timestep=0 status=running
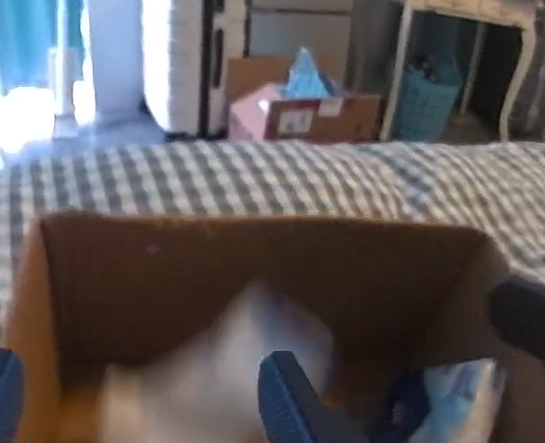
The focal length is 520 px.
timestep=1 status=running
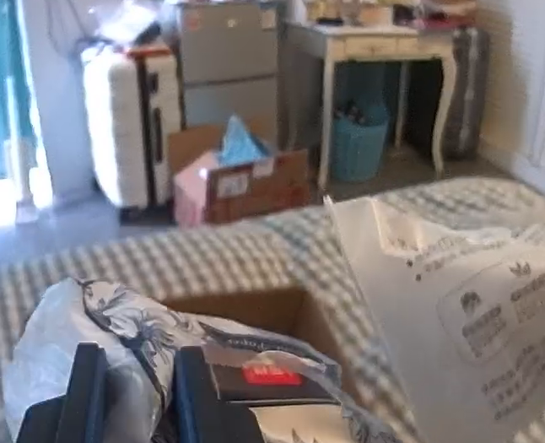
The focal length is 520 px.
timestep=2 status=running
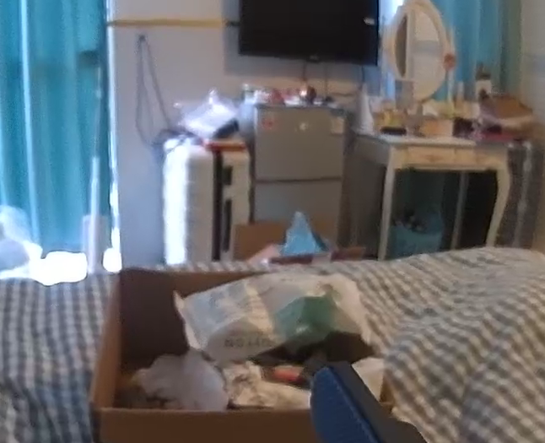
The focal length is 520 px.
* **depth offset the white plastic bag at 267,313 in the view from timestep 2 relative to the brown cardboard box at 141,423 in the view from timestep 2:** 0.09 metres
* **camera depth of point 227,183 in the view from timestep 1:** 1.66 metres
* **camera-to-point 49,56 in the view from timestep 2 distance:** 2.05 metres
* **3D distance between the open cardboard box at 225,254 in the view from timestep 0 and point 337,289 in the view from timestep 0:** 0.06 metres
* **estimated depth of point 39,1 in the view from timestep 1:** 1.77 metres
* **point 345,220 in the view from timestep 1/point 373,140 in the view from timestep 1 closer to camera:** Point 345,220 in the view from timestep 1
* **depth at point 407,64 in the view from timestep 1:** 2.49 metres
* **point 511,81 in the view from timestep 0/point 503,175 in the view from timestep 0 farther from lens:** Point 511,81 in the view from timestep 0
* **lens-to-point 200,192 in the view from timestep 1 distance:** 1.70 metres
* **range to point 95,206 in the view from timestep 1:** 2.09 metres
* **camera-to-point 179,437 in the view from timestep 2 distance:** 0.32 metres
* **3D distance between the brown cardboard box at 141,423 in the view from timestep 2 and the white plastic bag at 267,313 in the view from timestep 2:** 0.13 metres
